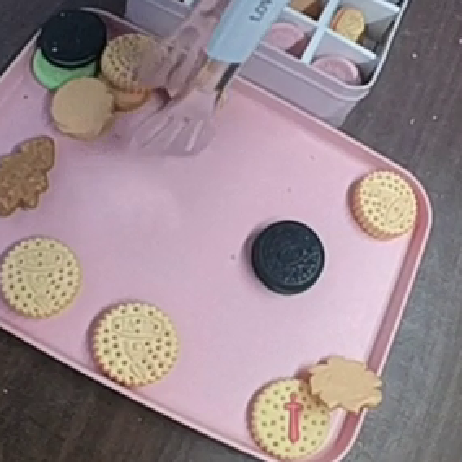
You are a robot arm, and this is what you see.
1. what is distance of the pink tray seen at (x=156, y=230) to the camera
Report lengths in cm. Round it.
33 centimeters
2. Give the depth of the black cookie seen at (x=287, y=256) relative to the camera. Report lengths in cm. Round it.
34 centimeters
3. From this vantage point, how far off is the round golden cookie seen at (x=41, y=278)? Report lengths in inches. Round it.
12 inches
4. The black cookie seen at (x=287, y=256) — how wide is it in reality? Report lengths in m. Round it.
0.05 meters
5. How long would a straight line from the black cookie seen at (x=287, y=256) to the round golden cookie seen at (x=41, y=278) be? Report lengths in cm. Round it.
15 centimeters
